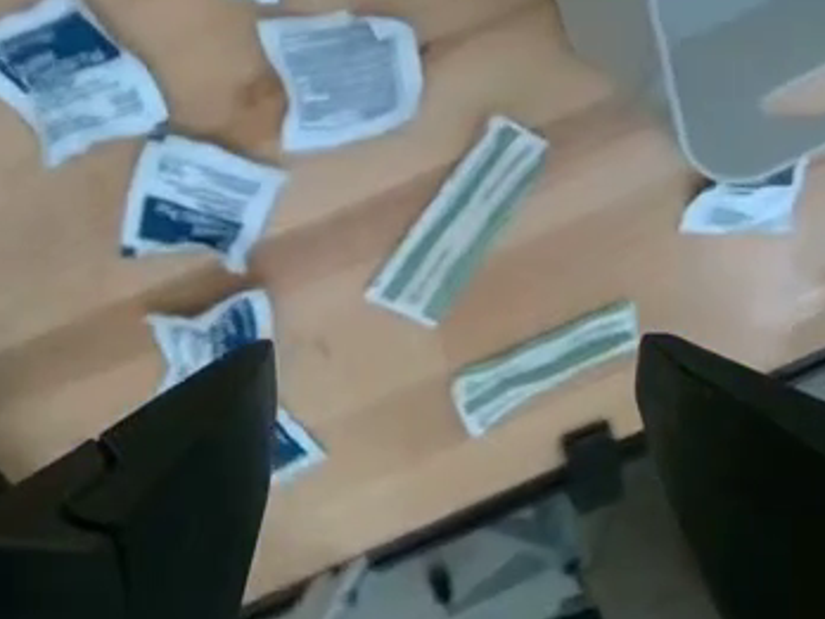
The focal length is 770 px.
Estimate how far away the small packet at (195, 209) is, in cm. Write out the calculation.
True size ≈ 4.7 cm
Edges: (132, 188), (262, 232)
Apparent size = √((262 − 132)² + (232 − 188)²) = 137 px
Depth = focal length × true size / apparent size = 770 × 4.7 / 137 = 26.4 cm
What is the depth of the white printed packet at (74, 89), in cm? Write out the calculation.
True size ≈ 4.5 cm
Edges: (14, 15), (115, 138)
Apparent size = √((115 − 14)² + (138 − 15)²) = 159 px
Depth = focal length × true size / apparent size = 770 × 4.5 / 159 = 21.8 cm
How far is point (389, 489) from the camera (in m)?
0.359
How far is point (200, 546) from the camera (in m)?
0.077
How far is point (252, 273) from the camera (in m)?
0.284
